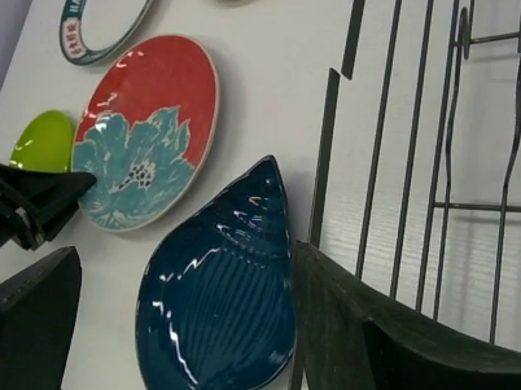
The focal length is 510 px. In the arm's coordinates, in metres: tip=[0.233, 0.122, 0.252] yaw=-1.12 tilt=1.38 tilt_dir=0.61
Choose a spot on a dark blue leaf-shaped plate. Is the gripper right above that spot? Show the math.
Dark blue leaf-shaped plate: pixel (217, 324)
Spot straight below the gripper: (446, 340)
Error right in the picture ≈ -0.164 m
Error up in the picture ≈ 0.028 m
Picture right, in the arm's axes = (cos(yaw), sin(yaw)) = (cos(-1.12), sin(-1.12)) = (0.436, -0.900)
Picture up, in the arm's axes = (-sin(yaw), cos(yaw)) = (0.900, 0.436)
Move = error right * picture right + error up * picture up = -0.164 * (0.436, -0.900) + 0.028 * (0.900, 0.436) = (-0.046, 0.160) m
Target = tip + move = (0.233, 0.122) + (-0.046, 0.160) = (0.187, 0.282) m
Length of the move = sqrt((-0.046)^2 + 0.160^2) = 0.166 m
Lined up (within 0.02 m)? 0.166 >= 0.02, so no
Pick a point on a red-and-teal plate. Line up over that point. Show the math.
Red-and-teal plate: pixel (147, 126)
Spot straight below the gripper: (446, 340)
Error right in the picture ≈ -0.250 m
Error up in the picture ≈ 0.245 m
Picture right, in the arm's axes = (cos(yaw), sin(yaw)) = (cos(-1.12), sin(-1.12)) = (0.436, -0.900)
Picture up, in the arm's axes = (-sin(yaw), cos(yaw)) = (0.900, 0.436)
Move = error right * picture right + error up * picture up = -0.250 * (0.436, -0.900) + 0.245 * (0.900, 0.436) = (0.112, 0.332) m
Target = tip + move = (0.233, 0.122) + (0.112, 0.332) = (0.345, 0.454) m
Length of the move = sqrt(0.112^2 + 0.332^2) = 0.350 m
Lined up before the move (within 0.02 m)? 0.350 >= 0.02, so no
